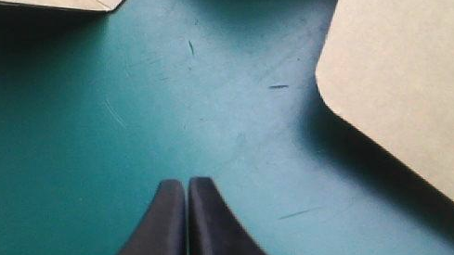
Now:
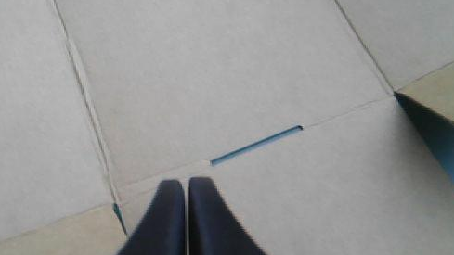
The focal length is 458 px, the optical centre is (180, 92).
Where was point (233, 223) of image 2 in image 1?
on the gripper
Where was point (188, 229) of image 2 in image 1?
on the gripper
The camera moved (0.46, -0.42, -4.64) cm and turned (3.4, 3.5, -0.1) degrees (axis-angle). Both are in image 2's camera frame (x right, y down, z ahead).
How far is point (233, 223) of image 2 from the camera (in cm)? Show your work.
In image 1: it moves with the camera, so can't triangulate
Estimated depth ≈ 9.2 cm
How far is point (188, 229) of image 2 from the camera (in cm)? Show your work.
In image 1: it moves with the camera, so can't triangulate
Estimated depth ≈ 10.0 cm
